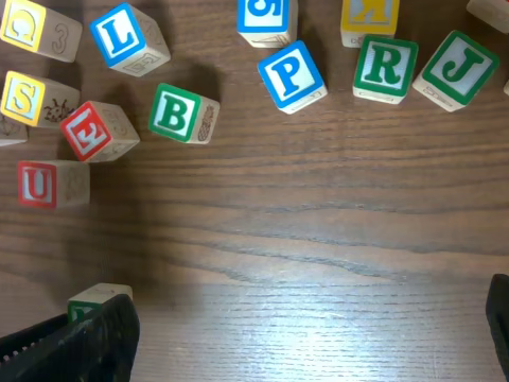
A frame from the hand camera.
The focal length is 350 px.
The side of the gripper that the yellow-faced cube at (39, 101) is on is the left.
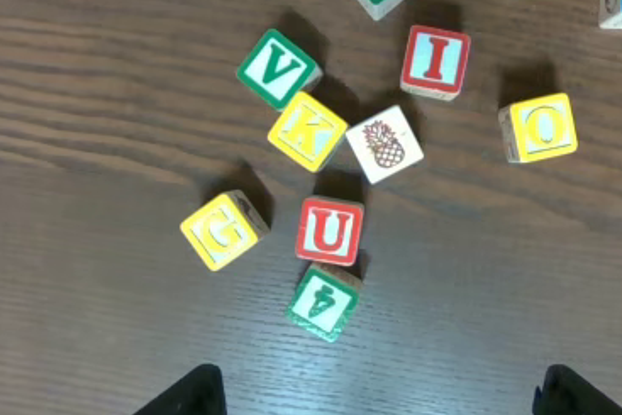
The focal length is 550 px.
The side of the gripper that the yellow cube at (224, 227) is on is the left.
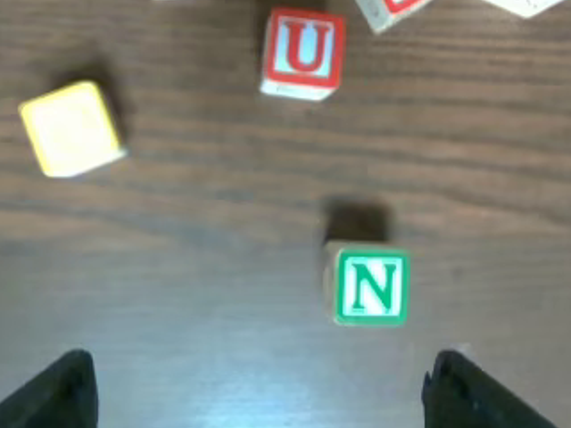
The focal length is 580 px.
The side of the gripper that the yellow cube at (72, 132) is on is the left.
